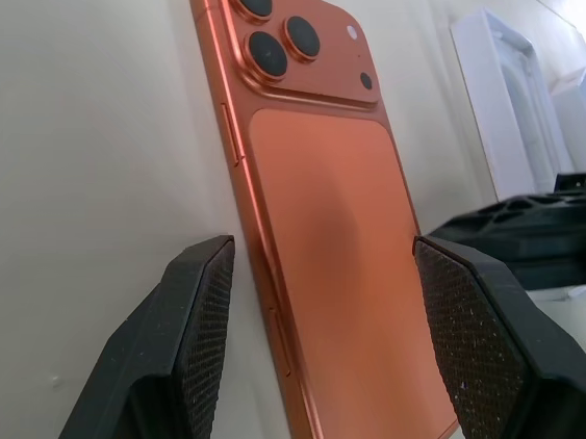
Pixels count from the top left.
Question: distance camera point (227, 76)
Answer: It's roughly 10.8 centimetres from the lens.

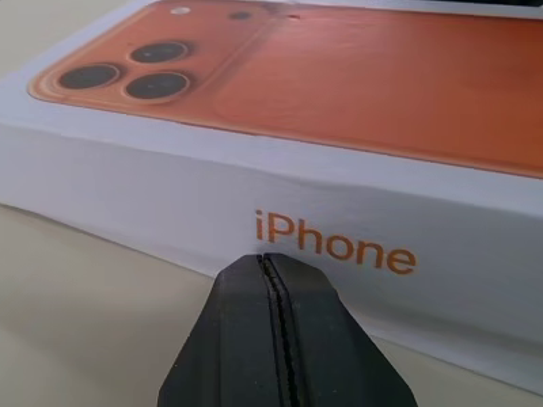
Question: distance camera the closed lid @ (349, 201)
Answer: It's roughly 8.6 centimetres from the lens.

